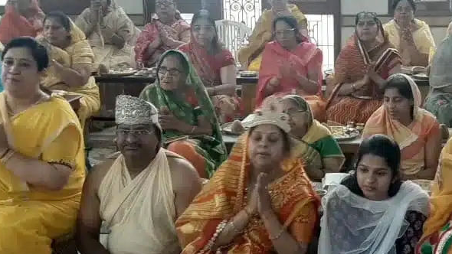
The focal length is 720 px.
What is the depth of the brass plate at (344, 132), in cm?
473.0
